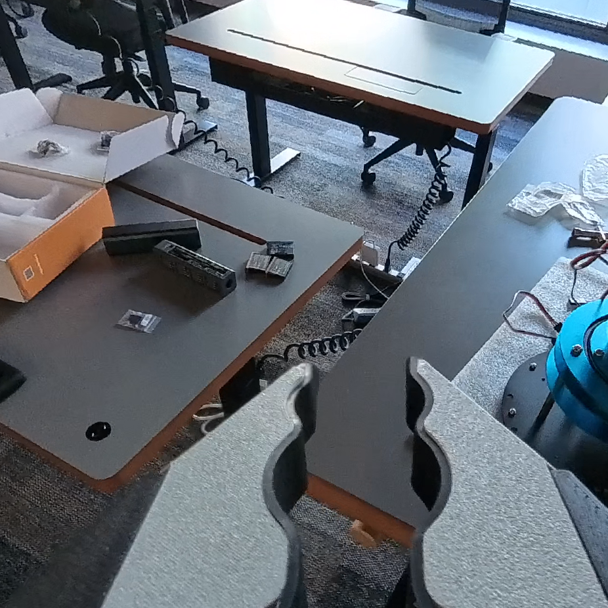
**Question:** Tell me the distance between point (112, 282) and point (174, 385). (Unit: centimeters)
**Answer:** 30.0 cm

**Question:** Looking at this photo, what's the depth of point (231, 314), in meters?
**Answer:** 1.000 m

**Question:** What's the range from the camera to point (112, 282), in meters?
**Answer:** 1.074 m

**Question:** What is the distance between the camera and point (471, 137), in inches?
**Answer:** 116.4 in

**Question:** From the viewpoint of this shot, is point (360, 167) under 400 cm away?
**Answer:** yes

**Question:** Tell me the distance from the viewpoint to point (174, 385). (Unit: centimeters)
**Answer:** 87.0 cm

